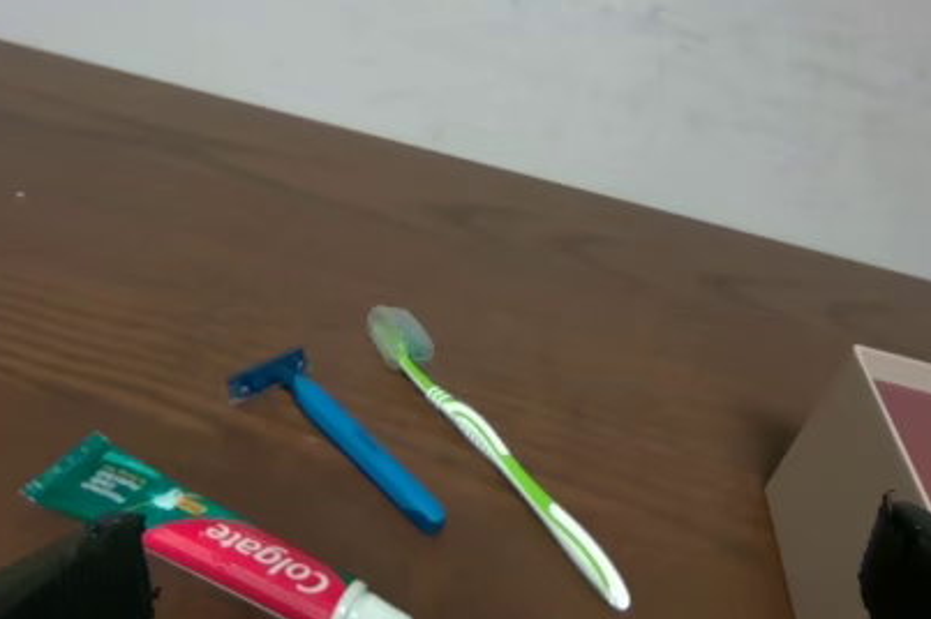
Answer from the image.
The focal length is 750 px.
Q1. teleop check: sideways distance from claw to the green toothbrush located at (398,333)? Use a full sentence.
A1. In the left-right direction, the green toothbrush located at (398,333) is displaced from the claw by 4.9 cm to the left.

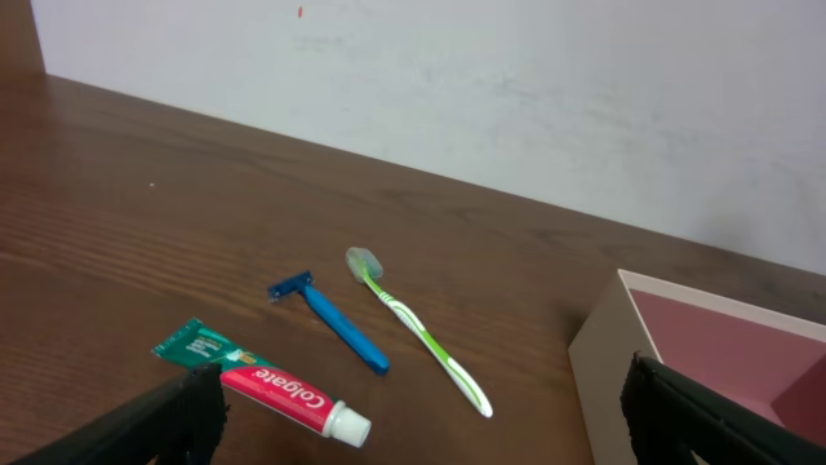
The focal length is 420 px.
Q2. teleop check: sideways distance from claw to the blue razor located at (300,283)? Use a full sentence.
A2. In the left-right direction, the blue razor located at (300,283) is displaced from the claw by 9.6 cm to the left.

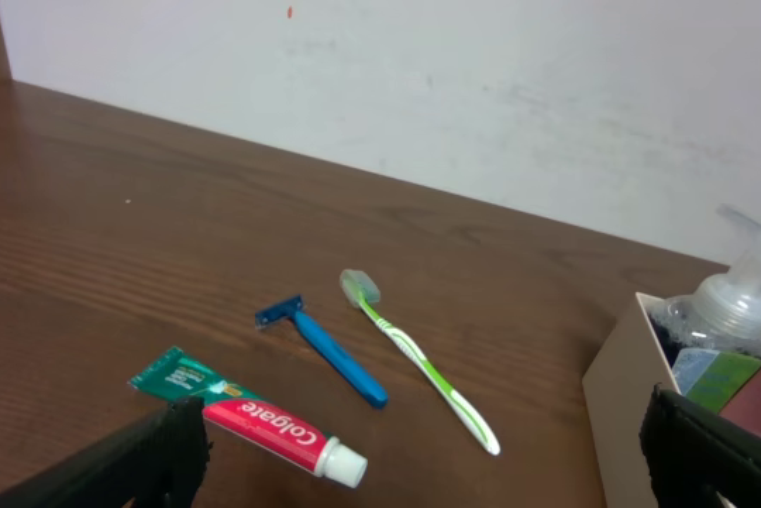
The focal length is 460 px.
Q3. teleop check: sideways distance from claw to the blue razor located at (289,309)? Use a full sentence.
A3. In the left-right direction, the blue razor located at (289,309) is displaced from the claw by 9.6 cm to the left.

